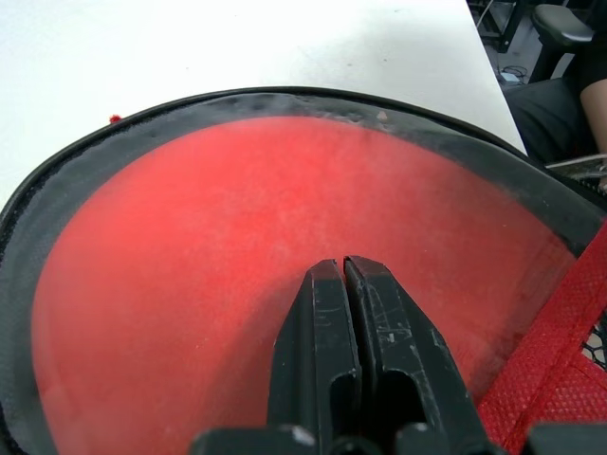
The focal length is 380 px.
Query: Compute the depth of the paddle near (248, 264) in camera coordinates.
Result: 113 mm
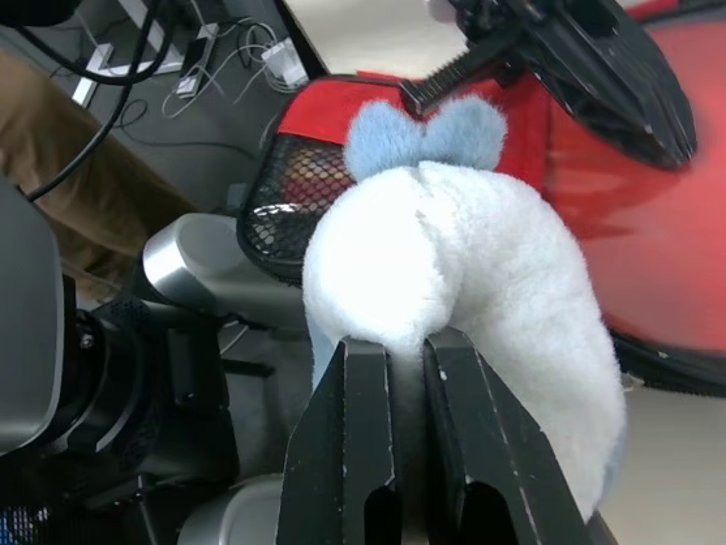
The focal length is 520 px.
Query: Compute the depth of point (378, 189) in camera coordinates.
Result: 101 mm
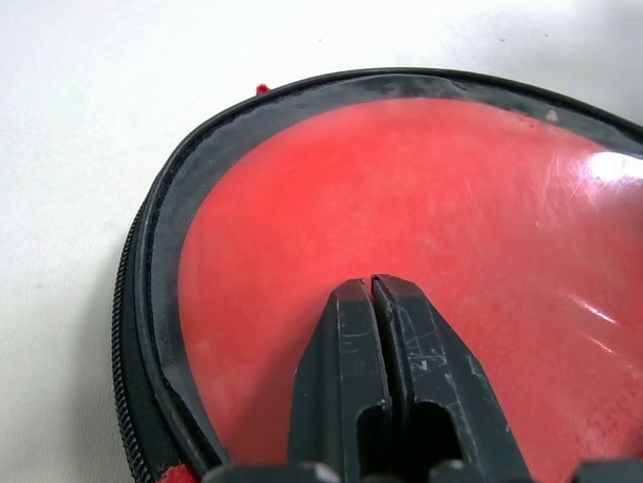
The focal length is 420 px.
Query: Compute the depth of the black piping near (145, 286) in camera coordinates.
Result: 99 mm
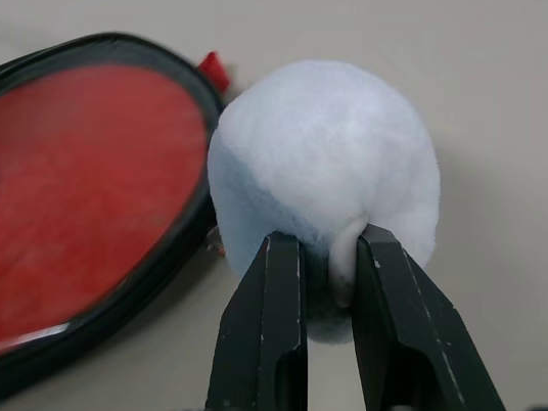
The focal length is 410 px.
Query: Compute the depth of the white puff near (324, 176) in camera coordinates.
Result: 84 mm
